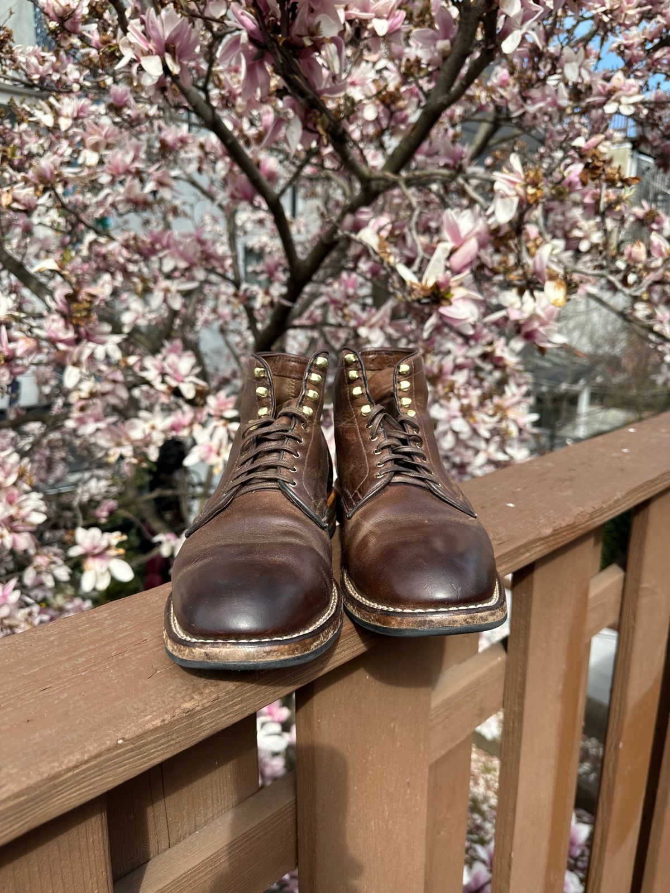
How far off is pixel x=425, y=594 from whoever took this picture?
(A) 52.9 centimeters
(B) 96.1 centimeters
(A) 52.9 centimeters
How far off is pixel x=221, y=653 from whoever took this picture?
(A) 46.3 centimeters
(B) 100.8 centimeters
(A) 46.3 centimeters
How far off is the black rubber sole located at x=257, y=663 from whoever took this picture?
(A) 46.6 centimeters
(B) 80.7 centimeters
(A) 46.6 centimeters
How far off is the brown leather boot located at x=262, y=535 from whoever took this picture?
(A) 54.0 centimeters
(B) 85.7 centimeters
(A) 54.0 centimeters
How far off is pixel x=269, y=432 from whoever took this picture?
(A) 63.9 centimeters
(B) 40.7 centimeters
(A) 63.9 centimeters
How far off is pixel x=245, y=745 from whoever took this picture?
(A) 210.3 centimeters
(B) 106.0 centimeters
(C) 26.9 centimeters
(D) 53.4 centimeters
(D) 53.4 centimeters
